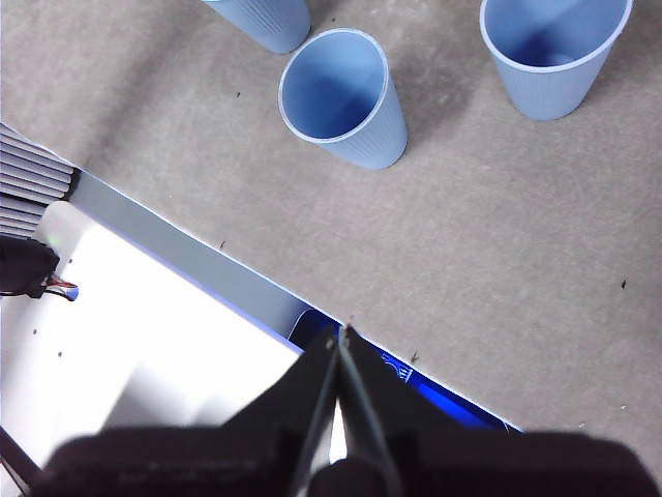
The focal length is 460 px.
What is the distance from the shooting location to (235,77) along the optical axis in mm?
493

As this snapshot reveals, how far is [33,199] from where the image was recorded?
4.977 feet

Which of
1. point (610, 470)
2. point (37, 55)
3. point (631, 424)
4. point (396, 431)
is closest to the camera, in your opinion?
point (610, 470)

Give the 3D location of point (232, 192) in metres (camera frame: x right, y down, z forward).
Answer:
(-0.109, -0.056, 0.474)

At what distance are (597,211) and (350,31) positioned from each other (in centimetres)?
22.2

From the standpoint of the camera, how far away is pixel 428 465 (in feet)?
0.18

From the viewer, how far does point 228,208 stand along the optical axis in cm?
47.3

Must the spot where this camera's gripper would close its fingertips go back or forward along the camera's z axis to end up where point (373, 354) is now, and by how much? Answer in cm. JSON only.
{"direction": "back", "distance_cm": 2.3}

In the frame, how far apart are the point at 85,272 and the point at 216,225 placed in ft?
0.60

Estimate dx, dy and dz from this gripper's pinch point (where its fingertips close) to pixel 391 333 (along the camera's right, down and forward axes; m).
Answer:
(0.044, 0.048, 0.260)

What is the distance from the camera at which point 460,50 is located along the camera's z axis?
40.6cm

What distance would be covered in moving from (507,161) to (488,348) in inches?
5.93

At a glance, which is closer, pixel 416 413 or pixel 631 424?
pixel 416 413

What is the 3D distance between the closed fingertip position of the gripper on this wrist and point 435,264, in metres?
0.27

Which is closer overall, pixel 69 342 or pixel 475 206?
pixel 475 206

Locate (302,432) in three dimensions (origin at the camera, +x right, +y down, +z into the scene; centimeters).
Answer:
(-0.6, 3.1, 7.8)

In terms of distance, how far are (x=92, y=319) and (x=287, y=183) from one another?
0.27 m

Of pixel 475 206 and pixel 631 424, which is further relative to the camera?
pixel 475 206

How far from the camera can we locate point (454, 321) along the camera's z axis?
37.6 cm

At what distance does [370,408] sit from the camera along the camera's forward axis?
0.284ft

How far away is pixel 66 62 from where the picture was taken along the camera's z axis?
59.6cm

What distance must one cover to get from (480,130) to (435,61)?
0.255 feet

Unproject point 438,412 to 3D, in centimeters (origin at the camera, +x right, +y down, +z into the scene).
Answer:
(1.8, 3.1, 8.6)

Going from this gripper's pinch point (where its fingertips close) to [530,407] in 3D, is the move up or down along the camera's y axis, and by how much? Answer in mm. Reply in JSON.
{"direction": "down", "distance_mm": 93}

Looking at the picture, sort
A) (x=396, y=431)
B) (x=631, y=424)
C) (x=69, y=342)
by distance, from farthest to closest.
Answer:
1. (x=69, y=342)
2. (x=631, y=424)
3. (x=396, y=431)

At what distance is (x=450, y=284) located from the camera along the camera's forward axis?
15.02 inches

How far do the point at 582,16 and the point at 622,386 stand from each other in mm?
256
